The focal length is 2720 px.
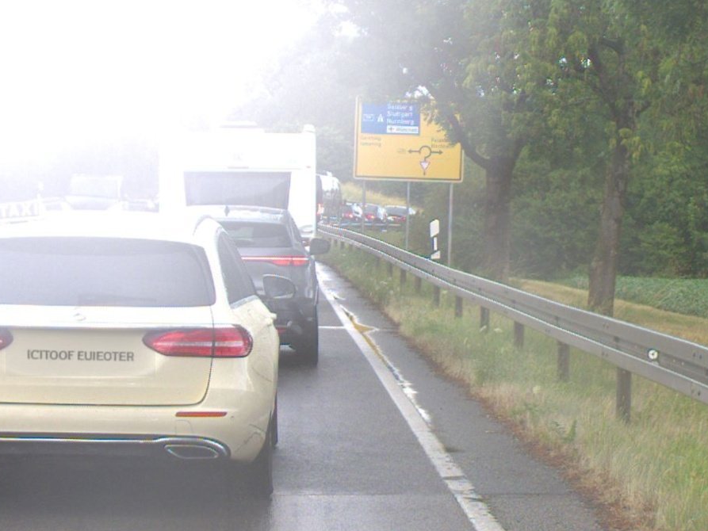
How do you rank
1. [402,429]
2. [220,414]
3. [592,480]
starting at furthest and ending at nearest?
[402,429] > [592,480] > [220,414]

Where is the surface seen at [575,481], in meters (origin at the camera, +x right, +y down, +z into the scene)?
(1.22, 1.19, 15.04)

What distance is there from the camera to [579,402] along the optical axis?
20.0 metres

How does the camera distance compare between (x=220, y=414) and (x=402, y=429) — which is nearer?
(x=220, y=414)

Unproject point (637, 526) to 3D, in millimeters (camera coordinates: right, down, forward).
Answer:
(1333, 1218, 12797)

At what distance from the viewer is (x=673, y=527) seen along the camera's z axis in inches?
493

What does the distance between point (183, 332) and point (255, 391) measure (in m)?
0.45

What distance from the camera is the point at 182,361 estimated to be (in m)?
12.8

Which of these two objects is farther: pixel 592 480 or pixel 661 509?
pixel 592 480

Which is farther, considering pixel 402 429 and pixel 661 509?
pixel 402 429

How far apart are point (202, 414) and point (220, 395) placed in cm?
13

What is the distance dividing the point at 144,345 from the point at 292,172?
2624 centimetres

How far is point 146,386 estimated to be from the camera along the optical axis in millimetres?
12816

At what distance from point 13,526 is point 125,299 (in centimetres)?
118

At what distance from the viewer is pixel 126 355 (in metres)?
12.8

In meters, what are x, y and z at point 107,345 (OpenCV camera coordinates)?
(-1.16, 0.38, 12.81)

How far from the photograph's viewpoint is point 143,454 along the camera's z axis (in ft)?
41.8

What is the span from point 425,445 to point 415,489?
9.02ft

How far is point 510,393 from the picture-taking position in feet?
70.5

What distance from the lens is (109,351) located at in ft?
42.1

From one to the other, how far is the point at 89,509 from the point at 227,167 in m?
25.9

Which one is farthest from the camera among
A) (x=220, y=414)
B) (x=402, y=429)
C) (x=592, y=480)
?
(x=402, y=429)

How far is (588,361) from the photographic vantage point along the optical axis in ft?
74.3
